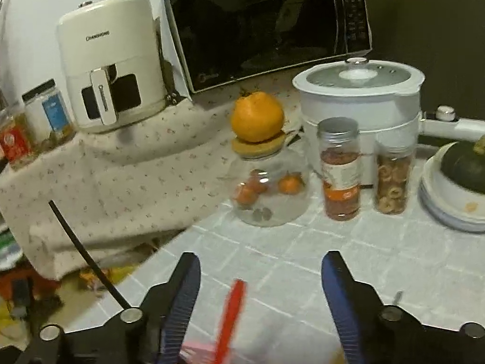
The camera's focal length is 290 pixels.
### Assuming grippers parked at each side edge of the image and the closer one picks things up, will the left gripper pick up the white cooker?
No

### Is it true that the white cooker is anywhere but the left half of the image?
Yes

